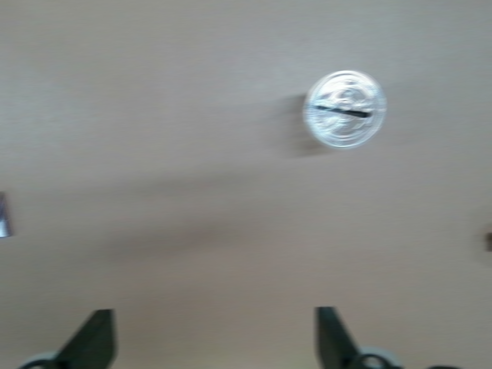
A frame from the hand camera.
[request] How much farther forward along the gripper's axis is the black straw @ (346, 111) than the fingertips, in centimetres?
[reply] 27.9 cm
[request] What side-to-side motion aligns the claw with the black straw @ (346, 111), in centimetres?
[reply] right: 14.9 cm
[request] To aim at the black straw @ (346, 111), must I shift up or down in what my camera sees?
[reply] up
